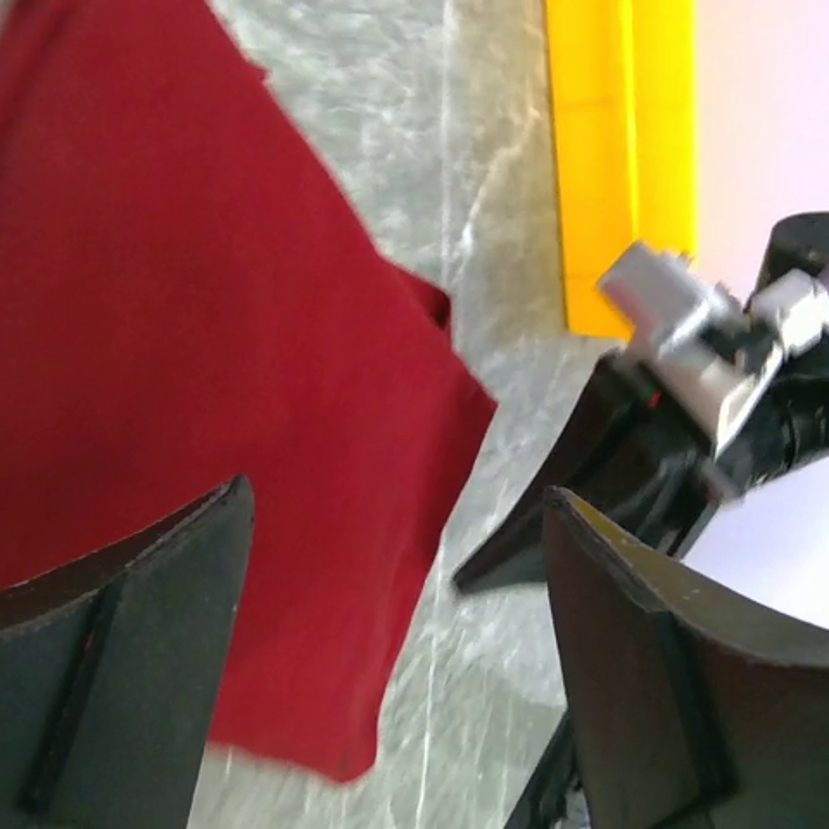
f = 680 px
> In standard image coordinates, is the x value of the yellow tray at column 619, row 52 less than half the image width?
no
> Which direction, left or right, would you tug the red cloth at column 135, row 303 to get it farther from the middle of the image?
left
